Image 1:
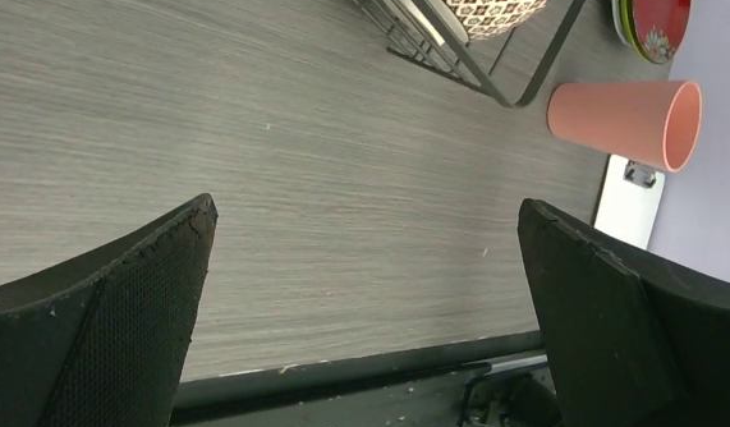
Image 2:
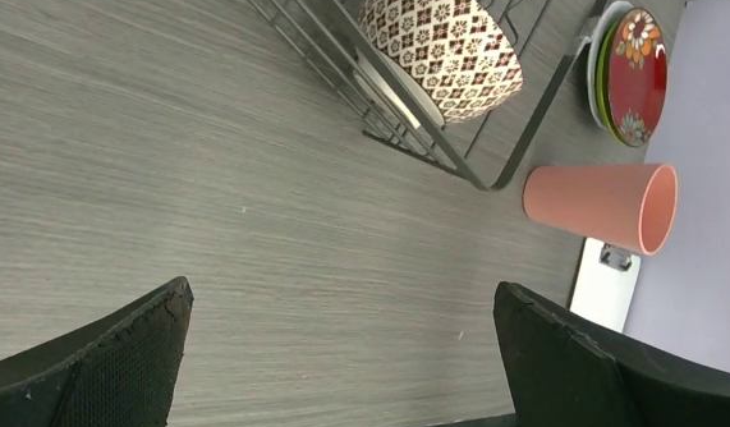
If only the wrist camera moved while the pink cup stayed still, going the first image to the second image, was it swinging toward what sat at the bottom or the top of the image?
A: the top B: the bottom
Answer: A
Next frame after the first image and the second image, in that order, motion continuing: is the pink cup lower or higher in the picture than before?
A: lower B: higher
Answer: A
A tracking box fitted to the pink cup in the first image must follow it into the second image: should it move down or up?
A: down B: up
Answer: A
